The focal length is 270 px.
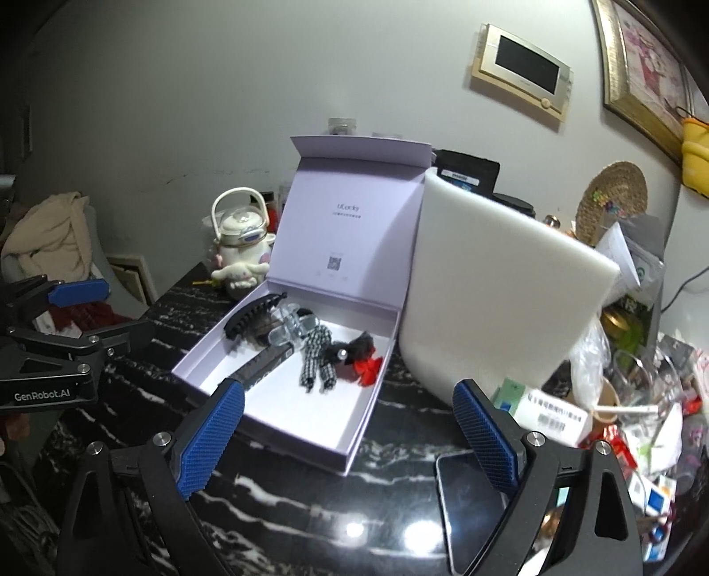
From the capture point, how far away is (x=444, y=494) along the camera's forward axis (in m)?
0.216

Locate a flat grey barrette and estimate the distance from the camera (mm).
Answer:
(266,361), 338 mm

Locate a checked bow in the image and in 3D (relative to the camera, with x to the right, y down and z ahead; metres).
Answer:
(317, 359), at (-0.042, 0.074, 0.350)

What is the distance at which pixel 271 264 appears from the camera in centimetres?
43.0

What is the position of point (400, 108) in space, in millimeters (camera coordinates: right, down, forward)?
(107, -407, 460)

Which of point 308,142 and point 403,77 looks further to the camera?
point 403,77

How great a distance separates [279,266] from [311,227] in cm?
7.9

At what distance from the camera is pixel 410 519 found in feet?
0.661

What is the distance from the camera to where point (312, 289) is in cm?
41.2

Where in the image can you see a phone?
(469, 496)

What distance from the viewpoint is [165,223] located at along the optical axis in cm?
71.8

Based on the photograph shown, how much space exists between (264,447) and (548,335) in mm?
310

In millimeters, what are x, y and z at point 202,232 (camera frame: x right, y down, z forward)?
(-287, -137, 466)

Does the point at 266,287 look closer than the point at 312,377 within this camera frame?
No

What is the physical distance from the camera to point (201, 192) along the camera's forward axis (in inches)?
25.32

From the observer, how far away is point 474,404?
90 mm

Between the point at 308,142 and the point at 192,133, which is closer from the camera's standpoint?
the point at 308,142

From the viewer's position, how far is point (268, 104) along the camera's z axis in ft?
1.610

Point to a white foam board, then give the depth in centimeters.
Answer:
[496,301], 22.9 centimeters

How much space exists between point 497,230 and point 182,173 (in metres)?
0.798

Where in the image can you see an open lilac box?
(359,425)

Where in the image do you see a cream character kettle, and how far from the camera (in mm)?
(241, 248), 398 mm

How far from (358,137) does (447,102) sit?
0.274 metres
